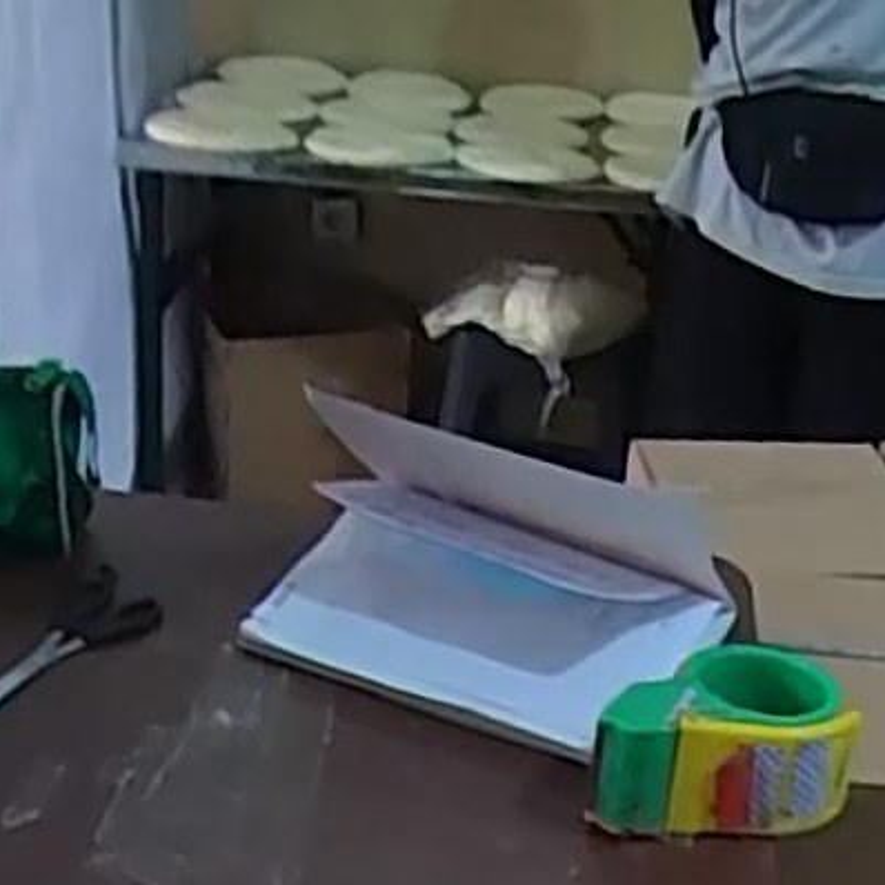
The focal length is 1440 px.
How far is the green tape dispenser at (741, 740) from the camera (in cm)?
74.2
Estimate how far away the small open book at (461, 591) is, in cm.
83.2
